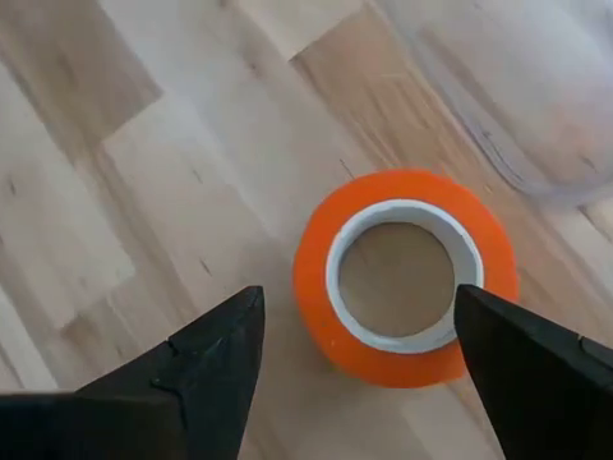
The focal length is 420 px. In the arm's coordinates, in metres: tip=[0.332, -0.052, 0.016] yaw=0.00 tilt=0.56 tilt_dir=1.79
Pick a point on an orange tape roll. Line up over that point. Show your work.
Orange tape roll: at (411, 197)
Where the gripper would land: (370, 302)
Error right in the image ≈ 0.013 m
Error up in the image ≈ 0.028 m
Image right, in the arm's axes = (cos(yaw), sin(yaw)) = (cos(0.00), sin(0.00)) = (1.000, 0.000)
Image up, in the arm's axes = (-sin(yaw), cos(yaw)) = (0.000, 1.000)
Move = error right × image right + error up × image up = 0.013 × (1.000, 0.000) + 0.028 × (0.000, 1.000) = (0.013, 0.028) m
New position = tip + move = (0.332, -0.052) + (0.013, 0.028) = (0.345, -0.024) m
Distance to move = √(0.013² + 0.028²) = 0.031 m
Already lined up (within 0.02 m)? 0.031 ≥ 0.02, so no
